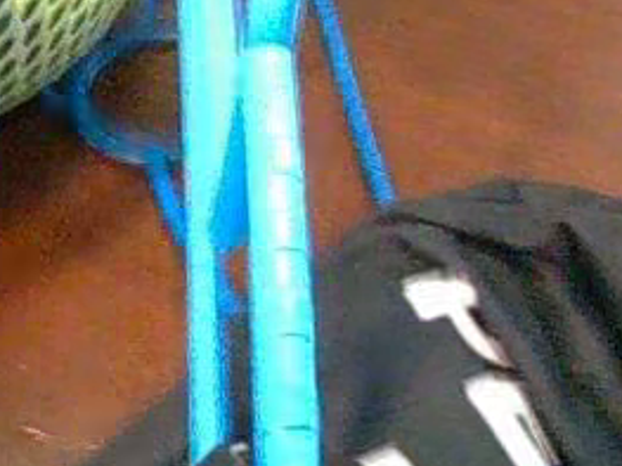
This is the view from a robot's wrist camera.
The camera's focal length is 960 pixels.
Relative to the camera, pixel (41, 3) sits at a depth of 28.7 cm.
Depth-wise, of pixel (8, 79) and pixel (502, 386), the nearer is pixel (502, 386).
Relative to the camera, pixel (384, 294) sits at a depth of 27.1 cm.
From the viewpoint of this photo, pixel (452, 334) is 26.3 cm away.
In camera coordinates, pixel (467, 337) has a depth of 26.4 cm.
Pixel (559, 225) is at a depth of 29.5 cm.
